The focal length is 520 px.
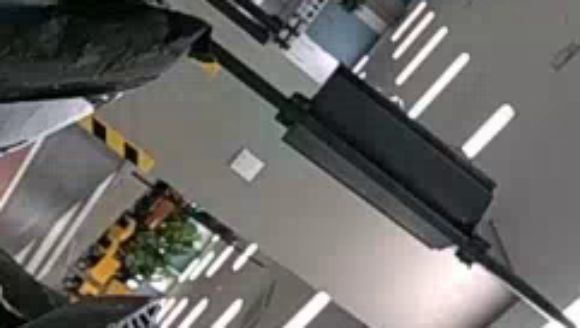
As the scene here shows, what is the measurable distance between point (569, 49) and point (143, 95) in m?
3.27

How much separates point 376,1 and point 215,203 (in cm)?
996.7

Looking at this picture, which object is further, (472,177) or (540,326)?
(540,326)

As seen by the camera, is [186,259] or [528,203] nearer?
[528,203]

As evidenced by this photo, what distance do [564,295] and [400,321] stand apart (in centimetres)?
84.2

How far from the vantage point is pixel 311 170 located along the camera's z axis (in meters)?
2.52

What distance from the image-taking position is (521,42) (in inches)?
194.21

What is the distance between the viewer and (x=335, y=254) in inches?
104.49

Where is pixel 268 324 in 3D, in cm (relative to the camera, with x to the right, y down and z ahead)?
(-21.3, 170.8, 562.7)

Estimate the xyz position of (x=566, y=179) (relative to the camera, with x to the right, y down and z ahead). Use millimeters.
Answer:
(1624, 93, 2891)

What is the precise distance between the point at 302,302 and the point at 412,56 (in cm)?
488.7

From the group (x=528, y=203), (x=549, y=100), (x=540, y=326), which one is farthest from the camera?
(x=549, y=100)

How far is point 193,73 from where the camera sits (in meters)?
2.43

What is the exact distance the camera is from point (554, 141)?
325.7cm

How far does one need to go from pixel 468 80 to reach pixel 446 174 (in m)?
4.17

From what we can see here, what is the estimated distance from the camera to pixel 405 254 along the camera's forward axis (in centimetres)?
260.1

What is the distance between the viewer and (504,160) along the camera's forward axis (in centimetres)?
369.8

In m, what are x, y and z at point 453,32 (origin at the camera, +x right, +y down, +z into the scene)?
(2.415, -1.936, 7.424)

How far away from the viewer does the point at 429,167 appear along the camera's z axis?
172.5 centimetres

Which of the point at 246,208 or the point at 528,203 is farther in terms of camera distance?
the point at 528,203

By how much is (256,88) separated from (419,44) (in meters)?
7.56

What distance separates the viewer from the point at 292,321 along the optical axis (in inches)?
200.44

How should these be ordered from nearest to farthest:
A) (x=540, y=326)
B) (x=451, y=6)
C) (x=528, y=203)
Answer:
1. (x=540, y=326)
2. (x=528, y=203)
3. (x=451, y=6)
